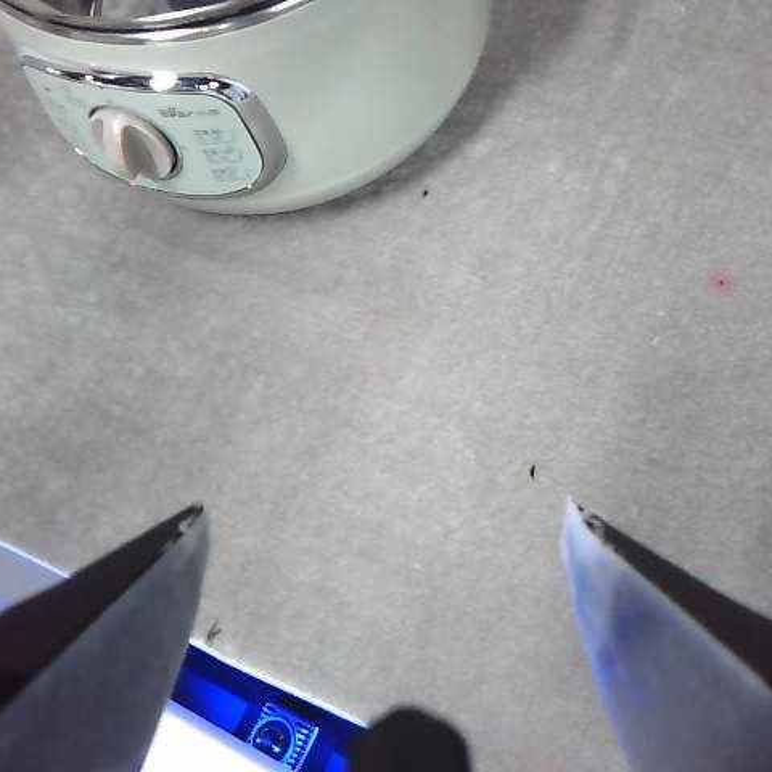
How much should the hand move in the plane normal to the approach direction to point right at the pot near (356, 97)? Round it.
2 cm left, 7 cm up
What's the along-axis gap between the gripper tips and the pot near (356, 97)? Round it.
Approx. 23 cm
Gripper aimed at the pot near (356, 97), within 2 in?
No
